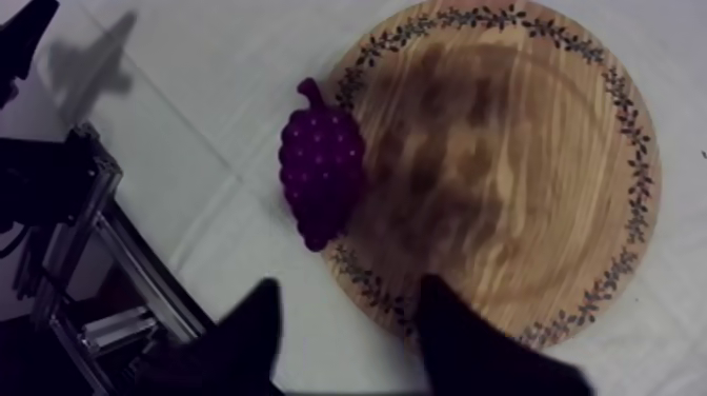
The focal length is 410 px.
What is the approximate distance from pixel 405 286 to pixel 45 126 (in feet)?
1.678

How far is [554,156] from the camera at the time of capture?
30.6 cm

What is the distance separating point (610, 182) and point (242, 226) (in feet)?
1.065

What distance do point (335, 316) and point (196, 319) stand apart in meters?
0.154

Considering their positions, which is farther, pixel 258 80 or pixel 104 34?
pixel 104 34

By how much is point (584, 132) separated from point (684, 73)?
131 mm

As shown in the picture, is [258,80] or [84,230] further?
[84,230]

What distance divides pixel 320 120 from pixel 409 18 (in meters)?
0.124

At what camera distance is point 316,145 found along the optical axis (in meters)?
0.291

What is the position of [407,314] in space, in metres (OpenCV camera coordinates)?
(0.035, 0.094, 0.327)

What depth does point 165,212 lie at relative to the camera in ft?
1.261

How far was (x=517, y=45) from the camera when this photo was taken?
0.308 meters

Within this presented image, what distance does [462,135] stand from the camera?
1.059 feet

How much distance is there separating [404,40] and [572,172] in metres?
0.177

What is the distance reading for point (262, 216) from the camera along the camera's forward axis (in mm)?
359

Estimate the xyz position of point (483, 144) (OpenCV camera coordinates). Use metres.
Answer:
(0.095, -0.044, 0.319)

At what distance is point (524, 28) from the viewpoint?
304 mm

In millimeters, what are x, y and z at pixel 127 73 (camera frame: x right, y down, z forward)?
(-271, -145, 395)

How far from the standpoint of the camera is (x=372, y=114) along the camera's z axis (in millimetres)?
335

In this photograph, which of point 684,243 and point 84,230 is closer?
point 684,243

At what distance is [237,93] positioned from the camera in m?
0.365
